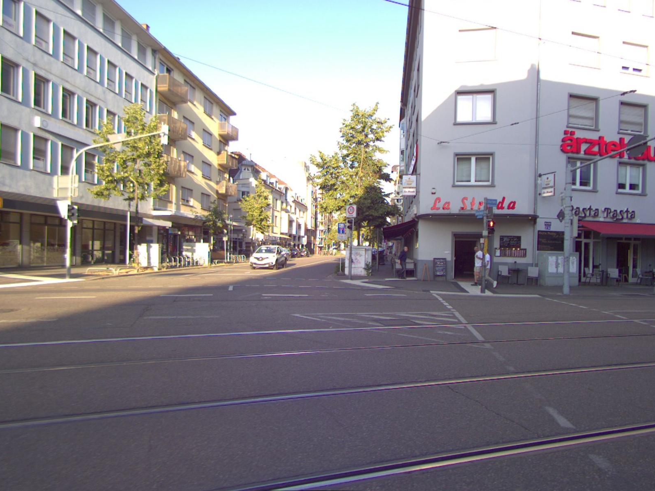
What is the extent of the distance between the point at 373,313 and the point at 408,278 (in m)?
11.5

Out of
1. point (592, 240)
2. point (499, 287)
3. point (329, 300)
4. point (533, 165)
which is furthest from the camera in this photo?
point (592, 240)

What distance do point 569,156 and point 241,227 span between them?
39037 millimetres

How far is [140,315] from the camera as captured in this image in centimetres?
792

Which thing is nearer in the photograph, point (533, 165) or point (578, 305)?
point (578, 305)

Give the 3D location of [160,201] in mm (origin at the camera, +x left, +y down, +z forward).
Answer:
(13674, -3481, 32605)

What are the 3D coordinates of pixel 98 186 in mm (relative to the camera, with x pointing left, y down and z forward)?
(12401, -3073, 21503)

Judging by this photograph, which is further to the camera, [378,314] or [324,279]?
[324,279]

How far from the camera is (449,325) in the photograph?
7.93 m

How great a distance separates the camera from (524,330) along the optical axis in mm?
7586

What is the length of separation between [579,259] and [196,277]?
2016cm

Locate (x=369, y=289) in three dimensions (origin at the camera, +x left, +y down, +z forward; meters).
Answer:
(-1.58, 1.57, 15.14)

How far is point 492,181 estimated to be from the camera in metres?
20.8

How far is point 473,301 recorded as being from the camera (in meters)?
11.8

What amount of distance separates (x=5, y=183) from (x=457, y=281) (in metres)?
22.1

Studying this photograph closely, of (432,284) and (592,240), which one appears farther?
(592,240)

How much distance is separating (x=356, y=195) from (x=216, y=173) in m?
26.2

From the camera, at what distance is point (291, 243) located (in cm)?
7899

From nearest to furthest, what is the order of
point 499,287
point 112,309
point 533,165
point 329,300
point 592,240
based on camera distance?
1. point 112,309
2. point 329,300
3. point 499,287
4. point 533,165
5. point 592,240

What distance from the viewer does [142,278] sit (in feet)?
54.7

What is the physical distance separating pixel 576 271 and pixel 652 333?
53.5 ft

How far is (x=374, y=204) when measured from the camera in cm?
2449

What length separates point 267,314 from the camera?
8.45 meters
